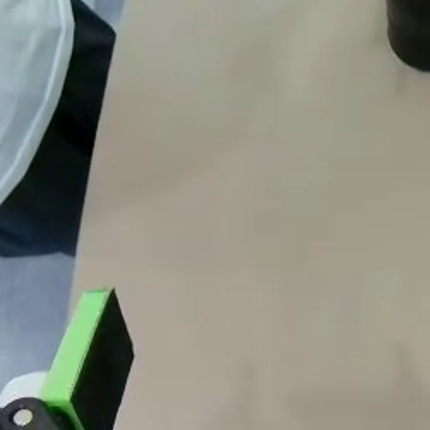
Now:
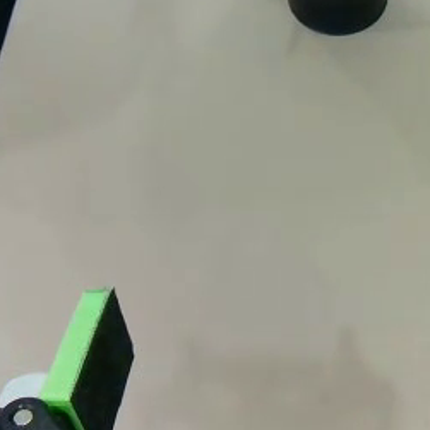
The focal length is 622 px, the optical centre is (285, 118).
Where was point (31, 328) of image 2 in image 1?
[152, 391]
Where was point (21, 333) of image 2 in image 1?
[141, 397]
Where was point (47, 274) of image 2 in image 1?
[165, 336]
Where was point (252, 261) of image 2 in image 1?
[379, 308]
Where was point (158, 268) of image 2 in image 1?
[282, 322]
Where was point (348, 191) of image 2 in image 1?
out of view
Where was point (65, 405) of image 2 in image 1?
on the gripper
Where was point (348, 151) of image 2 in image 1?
out of view
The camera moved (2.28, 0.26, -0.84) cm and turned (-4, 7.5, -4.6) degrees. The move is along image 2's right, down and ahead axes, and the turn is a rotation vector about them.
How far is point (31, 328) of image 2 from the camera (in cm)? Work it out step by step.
Match in image 1: (152, 391)
Lens distortion: too large to triangulate
Estimated depth: about 41.1 cm
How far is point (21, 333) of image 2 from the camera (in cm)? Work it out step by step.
Match in image 1: (141, 397)
Lens distortion: too large to triangulate
Estimated depth: about 41.0 cm
